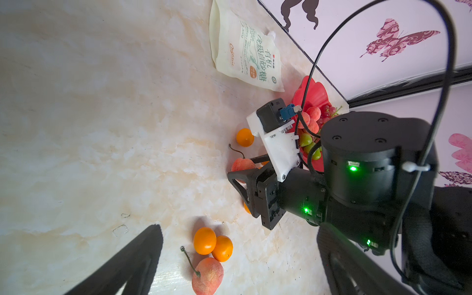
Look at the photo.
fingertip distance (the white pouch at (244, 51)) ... 33.3 centimeters
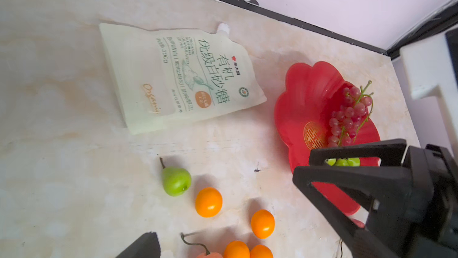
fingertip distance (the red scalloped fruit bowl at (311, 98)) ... 35.6 centimeters
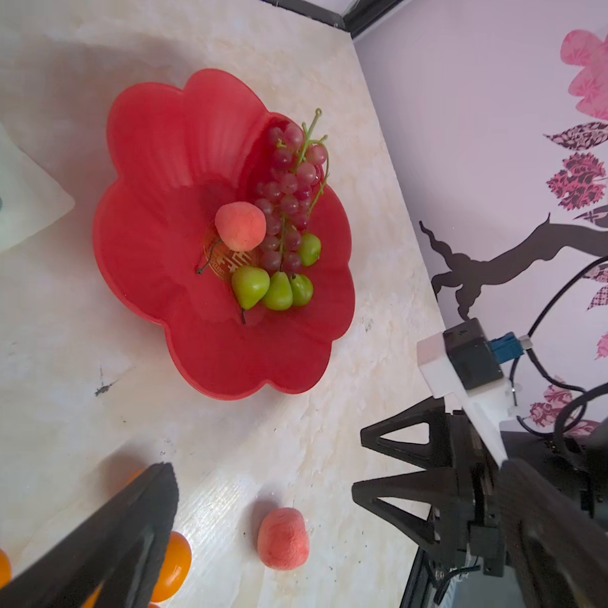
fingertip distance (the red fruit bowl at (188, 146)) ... 27.1 centimeters
